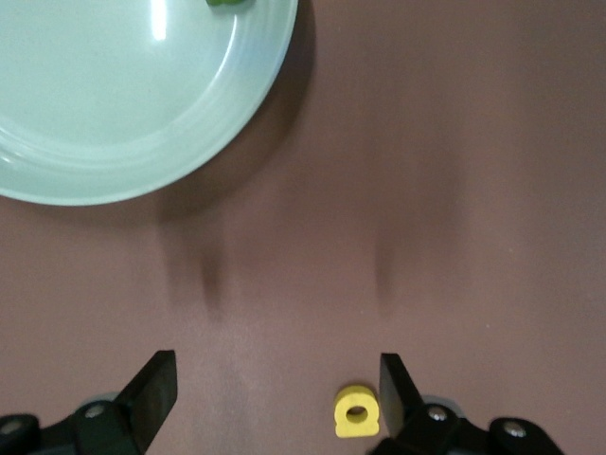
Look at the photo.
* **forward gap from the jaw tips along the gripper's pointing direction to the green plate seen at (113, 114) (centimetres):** 2.6
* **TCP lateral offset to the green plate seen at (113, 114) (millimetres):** left 82
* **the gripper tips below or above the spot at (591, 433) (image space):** above
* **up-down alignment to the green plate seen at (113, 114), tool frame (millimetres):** up 113
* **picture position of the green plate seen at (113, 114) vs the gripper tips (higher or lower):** higher
